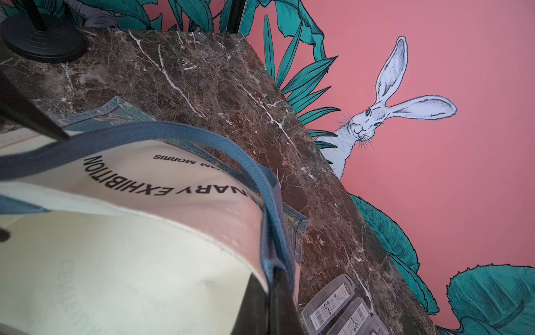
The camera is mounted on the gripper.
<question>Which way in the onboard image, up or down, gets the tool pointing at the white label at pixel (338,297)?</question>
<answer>down</answer>
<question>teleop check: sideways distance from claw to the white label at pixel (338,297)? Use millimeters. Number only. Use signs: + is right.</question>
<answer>149</answer>
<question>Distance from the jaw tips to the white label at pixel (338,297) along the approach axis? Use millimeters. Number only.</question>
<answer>174</answer>
